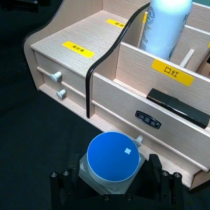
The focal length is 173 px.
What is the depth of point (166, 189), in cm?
12.4
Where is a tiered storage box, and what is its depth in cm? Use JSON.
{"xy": [173, 131], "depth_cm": 17.8}
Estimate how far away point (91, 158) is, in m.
0.170
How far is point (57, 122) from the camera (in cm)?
25.6
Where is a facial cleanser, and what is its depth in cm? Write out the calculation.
Location: (164, 26)
Edges: (146, 21), (181, 30)
Apparent size = √((181 − 146)² + (30 − 21)²) = 36 px
Real size ≈ 4.1 cm
Depth = focal length × real size ÷ apparent size = 173 × 4.1 ÷ 36 = 19.7 cm
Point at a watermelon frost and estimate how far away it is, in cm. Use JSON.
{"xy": [113, 157], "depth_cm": 17.2}
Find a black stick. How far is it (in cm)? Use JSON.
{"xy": [179, 107], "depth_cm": 20.8}
